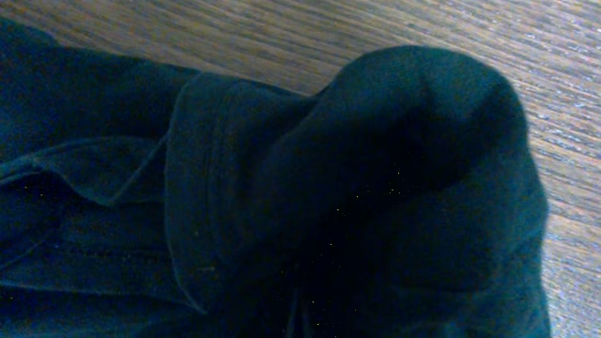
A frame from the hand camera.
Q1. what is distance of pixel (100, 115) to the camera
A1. approximately 96mm

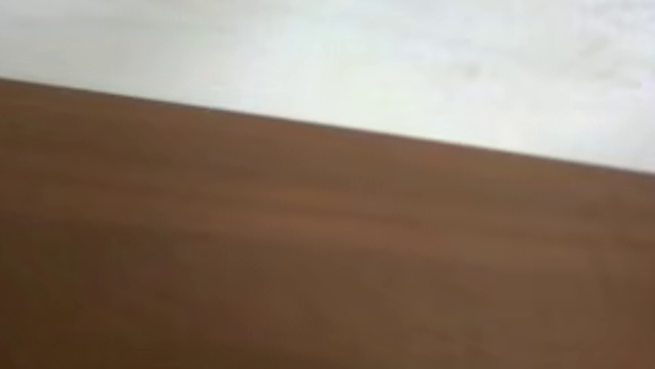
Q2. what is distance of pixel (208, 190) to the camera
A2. approximately 641mm

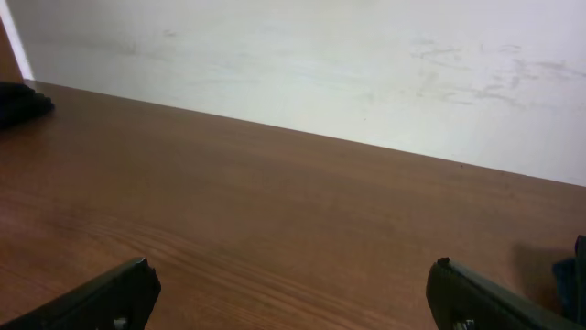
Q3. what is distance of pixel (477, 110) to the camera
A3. approximately 522mm

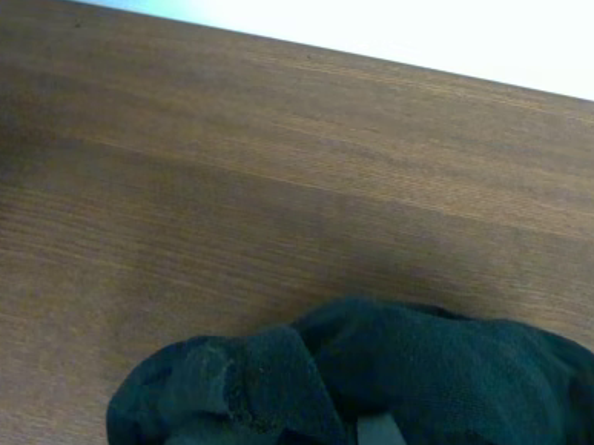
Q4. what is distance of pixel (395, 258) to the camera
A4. approximately 381mm

